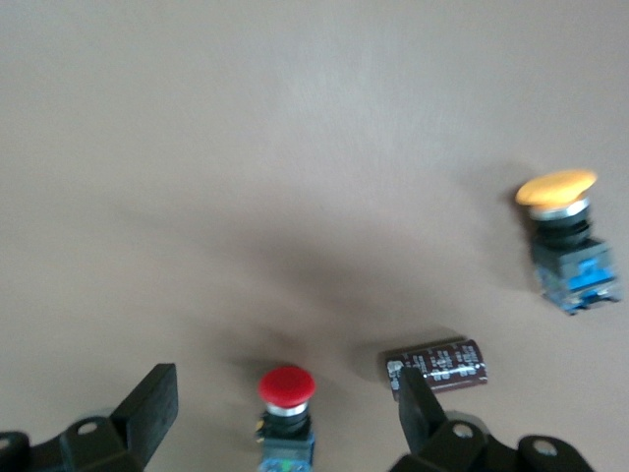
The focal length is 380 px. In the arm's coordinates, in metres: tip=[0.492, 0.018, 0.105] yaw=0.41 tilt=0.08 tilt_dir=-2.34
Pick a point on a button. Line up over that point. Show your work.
Button: pixel (285, 391)
Spot straight below the gripper: (310, 300)
Offset right in the picture: about -0.016 m
Offset up in the picture: about -0.055 m
Picture right, in the arm's axes = (cos(yaw), sin(yaw)) = (cos(0.41), sin(0.41)) = (0.917, 0.399)
Picture up, in the arm's axes = (-sin(yaw), cos(yaw)) = (-0.399, 0.917)
Move = offset right * picture right + offset up * picture up = -0.016 * (0.917, 0.399) + (-0.055) * (-0.399, 0.917) = (0.007, -0.057) m
New position = tip + move = (0.492, 0.018) + (0.007, -0.057) = (0.499, -0.039) m
Length of the move = sqrt(0.007^2 + (-0.057)^2) = 0.057 m
Lined up before the move (within 0.02 m)? 0.057 >= 0.02, so no
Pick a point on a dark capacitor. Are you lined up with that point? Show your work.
Dark capacitor: pixel (437, 364)
Spot straight below the gripper: (310, 300)
Offset right in the picture: about 0.084 m
Offset up in the picture: about -0.035 m
Picture right, in the arm's axes = (cos(yaw), sin(yaw)) = (cos(0.41), sin(0.41)) = (0.917, 0.399)
Picture up, in the arm's axes = (-sin(yaw), cos(yaw)) = (-0.399, 0.917)
Move = offset right * picture right + offset up * picture up = 0.084 * (0.917, 0.399) + (-0.035) * (-0.399, 0.917) = (0.091, 0.001) m
New position = tip + move = (0.492, 0.018) + (0.091, 0.001) = (0.583, 0.019) m
Length of the move = sqrt(0.091^2 + 0.001^2) = 0.091 m
Lined up (within 0.02 m)? 0.091 >= 0.02, so no
